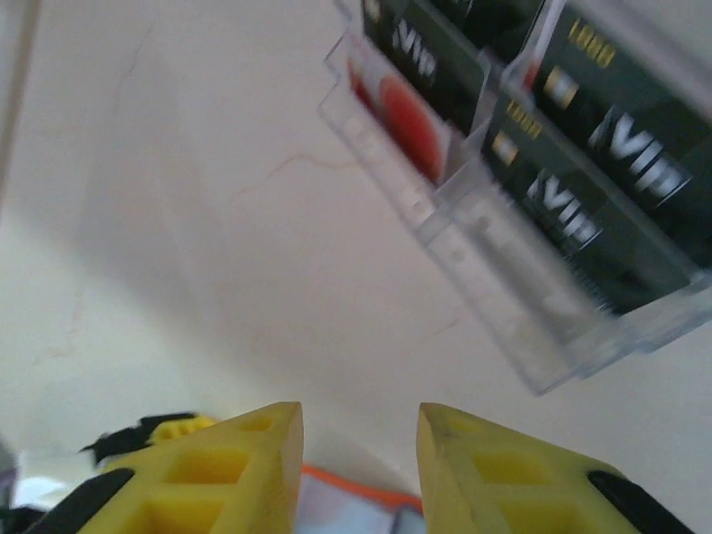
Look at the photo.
- What is the full left/right, up/down, forward/back move of the jaws toward the credit cards @ <556, 167>? [millimetres] Leave out the unit. Count right and up and forward as positive.
= +67, +36, +79
- whats the distance gripper tips -> the rack @ <501, 323>
[millimetres] Leave out the unit.
= 162
